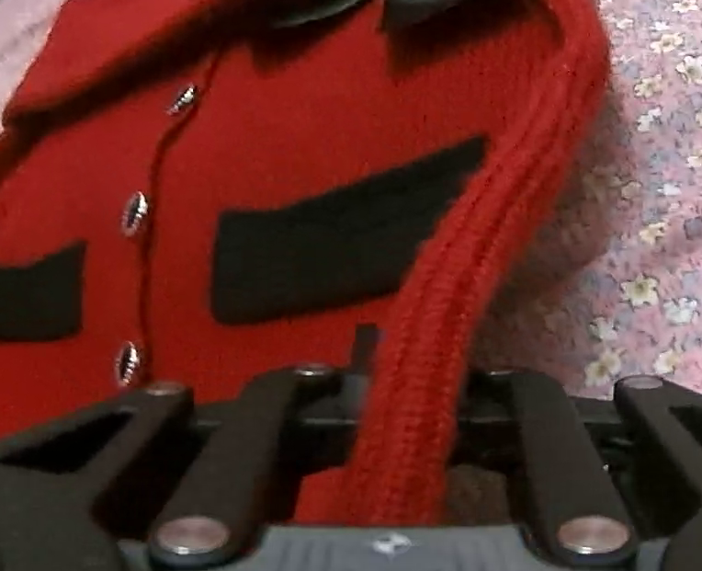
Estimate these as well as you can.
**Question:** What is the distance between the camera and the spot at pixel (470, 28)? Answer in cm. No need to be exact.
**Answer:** Approximately 24 centimetres

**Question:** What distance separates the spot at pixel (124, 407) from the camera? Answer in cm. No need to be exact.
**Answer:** Approximately 9 centimetres

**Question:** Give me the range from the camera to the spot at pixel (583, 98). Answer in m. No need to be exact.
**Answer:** Approximately 0.14 metres

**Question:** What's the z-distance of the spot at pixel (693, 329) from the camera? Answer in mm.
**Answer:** Approximately 144 millimetres

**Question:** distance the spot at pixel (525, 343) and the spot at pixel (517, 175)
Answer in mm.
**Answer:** Approximately 60 millimetres

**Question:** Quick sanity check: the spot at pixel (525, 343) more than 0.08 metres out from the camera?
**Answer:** Yes

